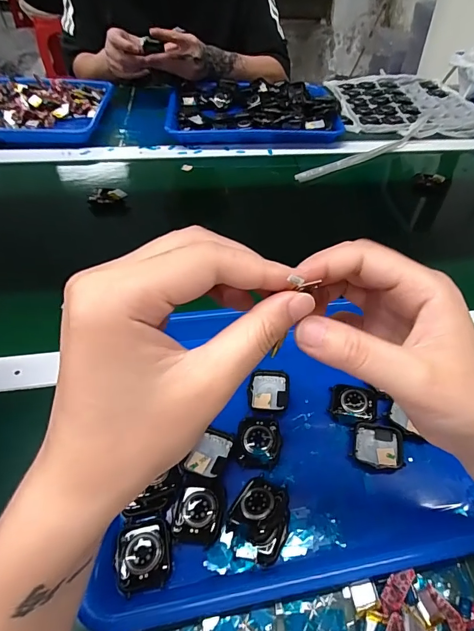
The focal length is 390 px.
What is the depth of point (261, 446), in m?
0.33
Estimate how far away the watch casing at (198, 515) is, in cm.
29.5
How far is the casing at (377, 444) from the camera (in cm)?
34.1
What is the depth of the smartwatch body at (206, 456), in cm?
32.4
